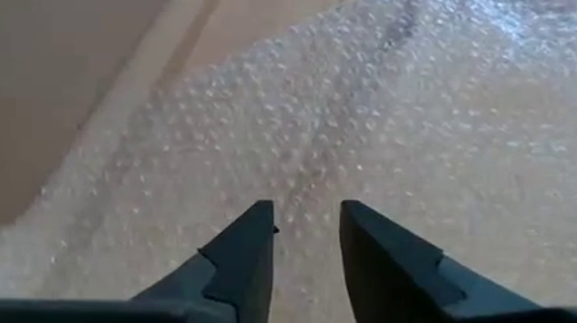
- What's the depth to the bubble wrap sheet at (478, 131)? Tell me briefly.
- The bubble wrap sheet at (478, 131) sits about 0.242 meters away.
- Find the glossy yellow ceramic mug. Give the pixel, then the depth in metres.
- I can't tell, because I don't see any glossy yellow ceramic mug.
